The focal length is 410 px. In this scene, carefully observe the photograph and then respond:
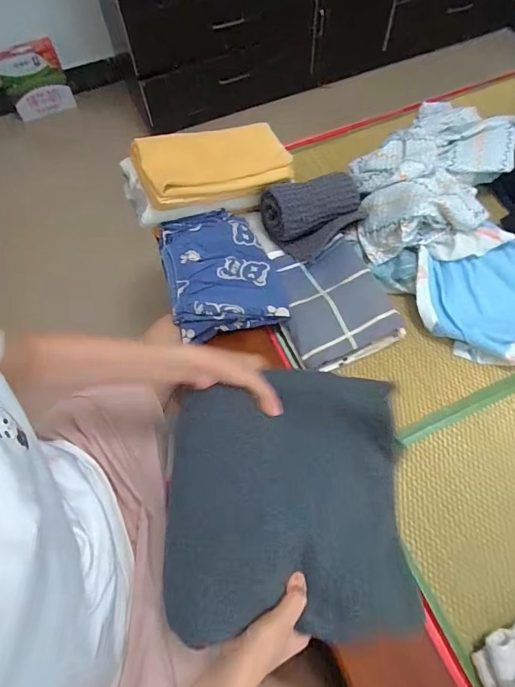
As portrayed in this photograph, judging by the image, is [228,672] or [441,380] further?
[441,380]

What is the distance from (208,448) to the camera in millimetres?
504

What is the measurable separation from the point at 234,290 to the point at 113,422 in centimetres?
30.7

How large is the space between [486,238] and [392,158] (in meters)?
0.25

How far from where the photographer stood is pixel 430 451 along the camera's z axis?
69.1 cm

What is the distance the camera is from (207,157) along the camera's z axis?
0.75 meters

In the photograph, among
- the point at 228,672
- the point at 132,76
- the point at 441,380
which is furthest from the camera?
the point at 132,76

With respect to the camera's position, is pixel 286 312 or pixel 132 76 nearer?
pixel 286 312

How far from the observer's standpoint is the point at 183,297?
29.31 inches

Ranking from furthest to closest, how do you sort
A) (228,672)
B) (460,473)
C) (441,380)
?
1. (441,380)
2. (460,473)
3. (228,672)

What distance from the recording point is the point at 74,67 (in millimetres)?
1790

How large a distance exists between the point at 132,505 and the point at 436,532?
0.44 meters

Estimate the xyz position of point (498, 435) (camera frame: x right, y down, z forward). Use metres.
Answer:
(0.393, 0.147, 0.704)

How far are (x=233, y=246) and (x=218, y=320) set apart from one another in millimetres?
189

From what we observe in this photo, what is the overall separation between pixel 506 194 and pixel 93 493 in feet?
3.26

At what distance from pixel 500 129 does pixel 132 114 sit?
151.1 centimetres

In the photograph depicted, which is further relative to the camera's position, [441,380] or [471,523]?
[441,380]

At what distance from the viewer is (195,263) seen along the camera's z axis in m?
0.78

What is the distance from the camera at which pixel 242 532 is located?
469mm

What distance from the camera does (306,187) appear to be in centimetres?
80.3

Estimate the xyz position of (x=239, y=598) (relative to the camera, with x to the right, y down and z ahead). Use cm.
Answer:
(-2.0, 25.7, 44.0)

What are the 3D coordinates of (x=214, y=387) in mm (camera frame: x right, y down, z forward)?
(-53, 52, 505)

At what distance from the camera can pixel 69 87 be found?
1587 mm
